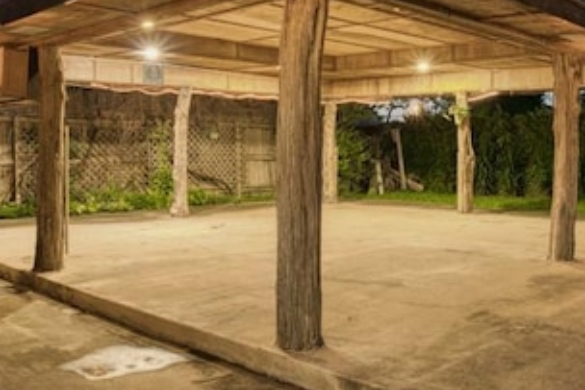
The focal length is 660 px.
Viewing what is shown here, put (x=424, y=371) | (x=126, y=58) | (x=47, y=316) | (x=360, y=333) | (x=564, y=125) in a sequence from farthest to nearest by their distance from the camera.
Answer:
(x=126, y=58) > (x=564, y=125) > (x=47, y=316) > (x=360, y=333) > (x=424, y=371)

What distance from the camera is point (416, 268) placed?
6974 millimetres

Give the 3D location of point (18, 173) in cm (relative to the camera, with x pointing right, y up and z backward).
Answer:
(-509, 44, -1309)

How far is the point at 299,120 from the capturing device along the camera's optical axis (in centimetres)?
419

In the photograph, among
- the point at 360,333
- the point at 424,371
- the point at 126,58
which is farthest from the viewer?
the point at 126,58

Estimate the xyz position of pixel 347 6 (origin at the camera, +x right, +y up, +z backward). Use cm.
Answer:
(54, 185, -630)

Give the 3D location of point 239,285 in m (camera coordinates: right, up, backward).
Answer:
(-0.47, -0.82, -6.28)

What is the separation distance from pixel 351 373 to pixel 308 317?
0.56m

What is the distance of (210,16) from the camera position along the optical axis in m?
6.60

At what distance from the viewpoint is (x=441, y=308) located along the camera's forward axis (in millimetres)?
5228

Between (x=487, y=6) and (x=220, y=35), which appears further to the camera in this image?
(x=220, y=35)

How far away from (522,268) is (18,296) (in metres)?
5.04

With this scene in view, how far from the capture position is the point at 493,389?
3510mm

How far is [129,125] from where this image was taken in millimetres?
14372

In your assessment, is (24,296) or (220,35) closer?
(24,296)

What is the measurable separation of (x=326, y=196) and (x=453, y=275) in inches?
361

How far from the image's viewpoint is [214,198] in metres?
15.5

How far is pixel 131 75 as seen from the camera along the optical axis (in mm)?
11623

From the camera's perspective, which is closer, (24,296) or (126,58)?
(24,296)

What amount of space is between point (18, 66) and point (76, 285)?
90.9 inches

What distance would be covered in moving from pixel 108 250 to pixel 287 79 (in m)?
5.09

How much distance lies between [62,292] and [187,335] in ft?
6.85

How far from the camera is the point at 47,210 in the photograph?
7.03m
